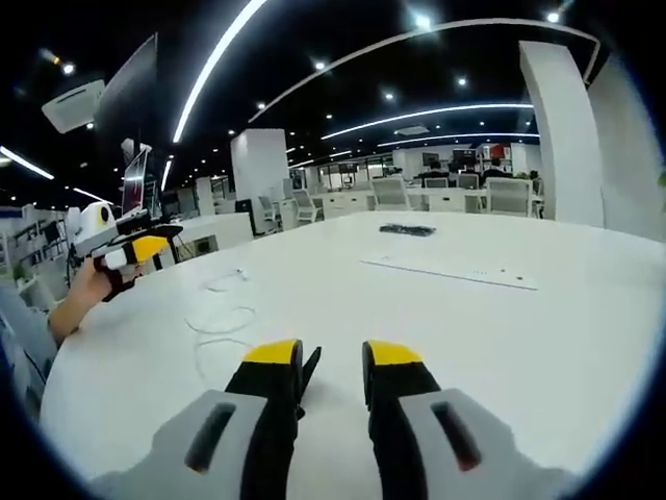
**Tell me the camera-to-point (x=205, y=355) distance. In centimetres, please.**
Looks like 17.9 centimeters.

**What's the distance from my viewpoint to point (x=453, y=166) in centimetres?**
The depth is 413.4 centimeters.

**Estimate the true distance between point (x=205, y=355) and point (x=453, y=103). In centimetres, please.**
About 512.3 centimeters.

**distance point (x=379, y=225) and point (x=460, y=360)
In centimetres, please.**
Roughly 59.6 centimeters in a straight line.

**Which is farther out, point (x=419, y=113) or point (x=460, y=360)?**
Point (x=419, y=113) lies farther out.

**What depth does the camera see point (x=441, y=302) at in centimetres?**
It's 23.7 centimeters away.

